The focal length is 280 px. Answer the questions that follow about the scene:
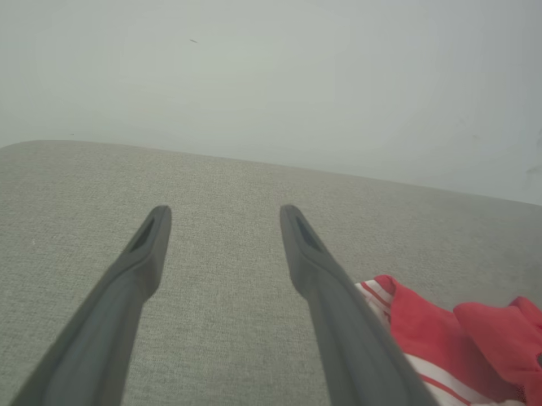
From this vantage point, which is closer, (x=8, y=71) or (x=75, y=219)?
(x=75, y=219)

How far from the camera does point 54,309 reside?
0.189 metres

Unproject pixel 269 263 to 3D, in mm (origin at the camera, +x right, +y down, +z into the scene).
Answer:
(-2, 58, 273)

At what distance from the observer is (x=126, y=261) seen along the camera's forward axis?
7.4cm

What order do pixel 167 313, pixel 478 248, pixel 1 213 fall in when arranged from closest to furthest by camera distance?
pixel 167 313, pixel 1 213, pixel 478 248

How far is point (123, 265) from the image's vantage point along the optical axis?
7.2 cm

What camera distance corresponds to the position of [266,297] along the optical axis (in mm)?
241

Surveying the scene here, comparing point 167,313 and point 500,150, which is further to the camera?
point 500,150

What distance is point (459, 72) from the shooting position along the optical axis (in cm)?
59.4

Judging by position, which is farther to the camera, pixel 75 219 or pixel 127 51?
pixel 127 51

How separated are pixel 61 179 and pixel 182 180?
154mm

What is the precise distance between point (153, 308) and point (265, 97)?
0.494 meters

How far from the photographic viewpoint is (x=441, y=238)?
0.372m

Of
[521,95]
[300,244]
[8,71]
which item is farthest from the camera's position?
[521,95]

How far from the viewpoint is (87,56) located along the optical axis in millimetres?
509

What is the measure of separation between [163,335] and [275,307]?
0.297ft

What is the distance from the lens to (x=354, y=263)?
297 millimetres

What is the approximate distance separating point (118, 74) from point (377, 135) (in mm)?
582

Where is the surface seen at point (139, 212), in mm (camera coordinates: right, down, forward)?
(-147, 10, 294)

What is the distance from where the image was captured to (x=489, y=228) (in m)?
0.422

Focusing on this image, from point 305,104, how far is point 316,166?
152 mm

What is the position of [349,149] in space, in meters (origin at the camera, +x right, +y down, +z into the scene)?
(0.181, -0.126, 0.668)

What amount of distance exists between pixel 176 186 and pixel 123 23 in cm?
38.5
